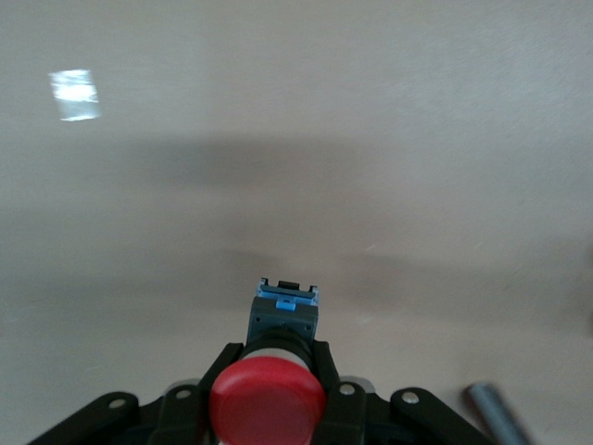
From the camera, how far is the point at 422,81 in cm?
20.5

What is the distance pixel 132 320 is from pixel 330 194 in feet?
0.596

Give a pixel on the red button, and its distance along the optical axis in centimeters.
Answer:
(266, 400), 10.4 centimeters

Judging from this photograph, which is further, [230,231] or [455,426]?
[230,231]

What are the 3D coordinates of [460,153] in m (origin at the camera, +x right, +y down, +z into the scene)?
(0.096, -0.044, 0.213)

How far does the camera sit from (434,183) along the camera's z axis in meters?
0.220

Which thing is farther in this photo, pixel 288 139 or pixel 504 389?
pixel 504 389

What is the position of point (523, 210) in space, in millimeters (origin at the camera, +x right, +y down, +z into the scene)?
(137, -10, 218)

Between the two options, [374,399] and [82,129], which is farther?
[82,129]

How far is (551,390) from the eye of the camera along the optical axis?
249 mm

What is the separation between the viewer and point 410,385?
0.861 feet

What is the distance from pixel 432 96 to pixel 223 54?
125 millimetres

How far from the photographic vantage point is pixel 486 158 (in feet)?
0.696

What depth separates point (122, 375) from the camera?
0.963 feet

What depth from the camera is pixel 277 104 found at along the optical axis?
0.218m

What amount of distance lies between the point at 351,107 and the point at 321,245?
0.089 m

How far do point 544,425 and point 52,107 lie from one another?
0.408 meters

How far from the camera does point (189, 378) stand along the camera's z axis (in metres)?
0.285
